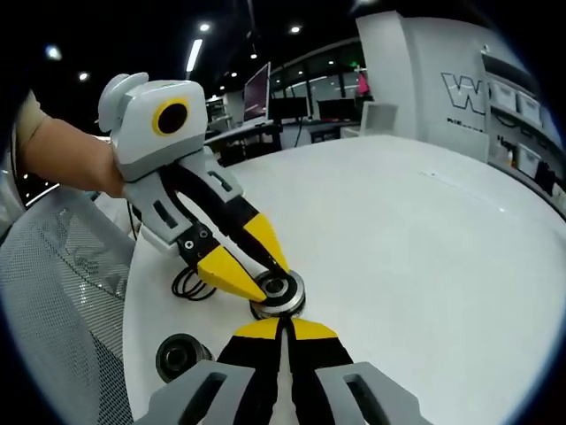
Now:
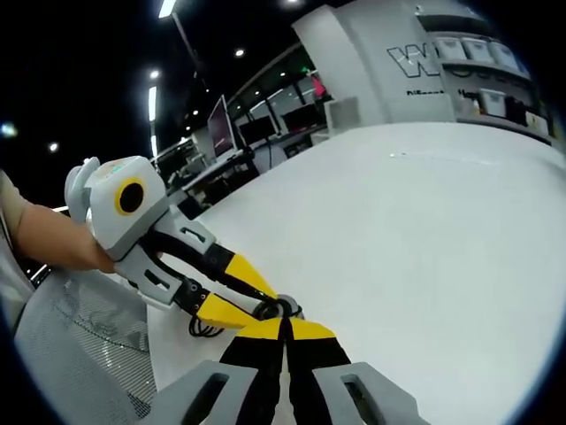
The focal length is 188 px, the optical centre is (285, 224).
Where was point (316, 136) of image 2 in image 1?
[346, 131]
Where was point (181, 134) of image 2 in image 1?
[214, 91]
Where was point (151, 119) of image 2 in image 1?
[188, 70]
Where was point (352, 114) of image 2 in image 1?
[388, 121]
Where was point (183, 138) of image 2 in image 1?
[214, 96]
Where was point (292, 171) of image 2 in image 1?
[319, 154]
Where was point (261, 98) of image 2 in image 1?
[303, 79]
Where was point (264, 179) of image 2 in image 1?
[288, 154]
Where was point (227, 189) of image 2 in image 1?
[244, 155]
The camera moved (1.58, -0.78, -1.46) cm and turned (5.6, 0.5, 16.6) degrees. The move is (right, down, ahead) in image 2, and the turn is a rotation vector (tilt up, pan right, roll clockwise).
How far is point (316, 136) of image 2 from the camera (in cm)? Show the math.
Match in image 1: (346, 131)
Lens distortion: too large to triangulate
Depth by eye: about 179.7 cm
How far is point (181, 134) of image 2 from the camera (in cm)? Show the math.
Match in image 1: (214, 91)
Lens distortion: too large to triangulate
Depth by eye: about 365.1 cm
